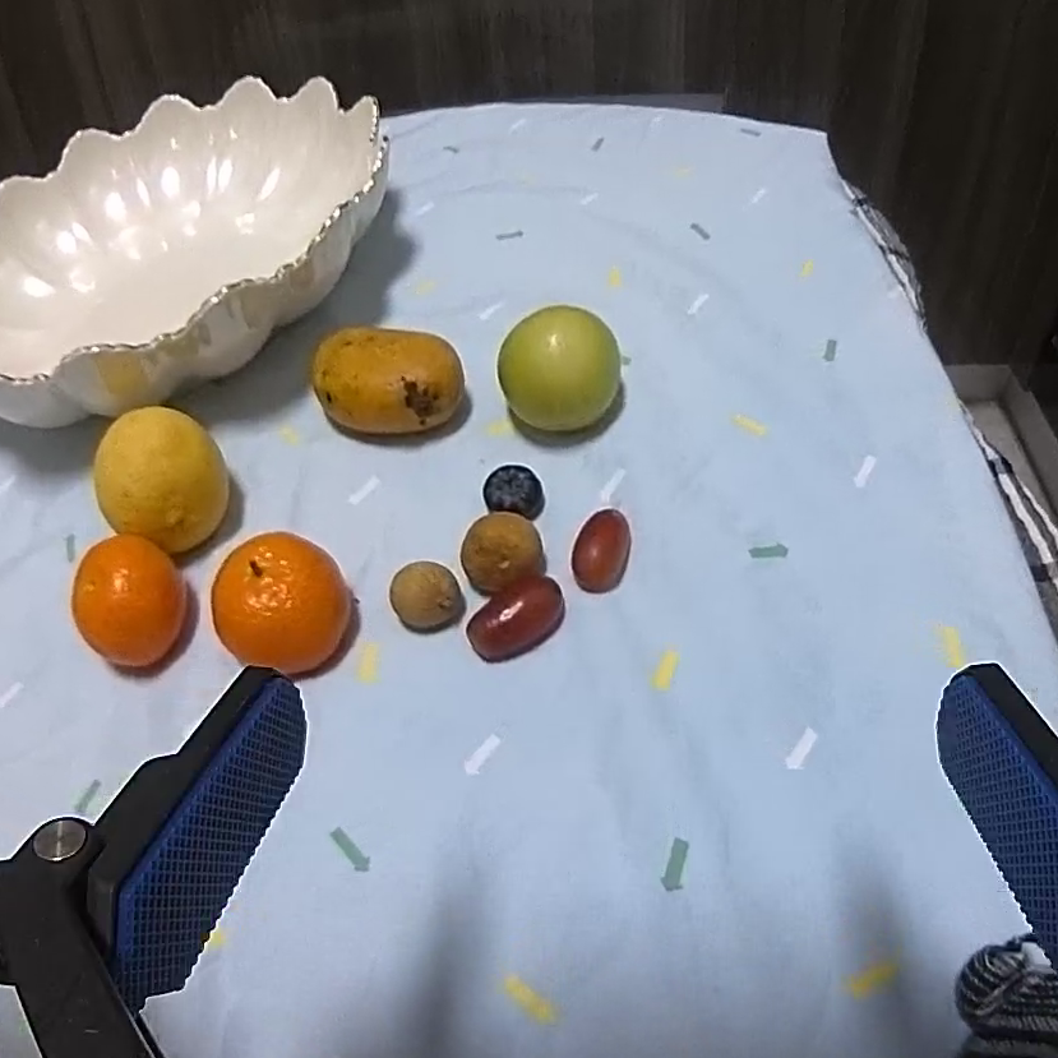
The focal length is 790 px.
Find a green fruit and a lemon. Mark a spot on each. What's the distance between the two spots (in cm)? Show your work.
Green fruit: at (562, 363), depth ≈ 28.6 cm
Lemon: at (158, 471), depth ≈ 24.4 cm
Gap across the image ≈ 14.7 cm
Depth gap = 28.6 − 24.4 = 4.2 cm
Straight-line distance = √(gap across the image² + depth gap²) = √(14.7² + 4.2²) = 15.3 cm
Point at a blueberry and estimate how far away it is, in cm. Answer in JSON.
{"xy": [513, 489], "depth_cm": 27.8}
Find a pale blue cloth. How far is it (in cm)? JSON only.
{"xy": [484, 1025], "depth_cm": 16.2}
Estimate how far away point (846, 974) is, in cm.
17.0
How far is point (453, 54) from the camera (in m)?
0.605
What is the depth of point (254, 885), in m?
0.185
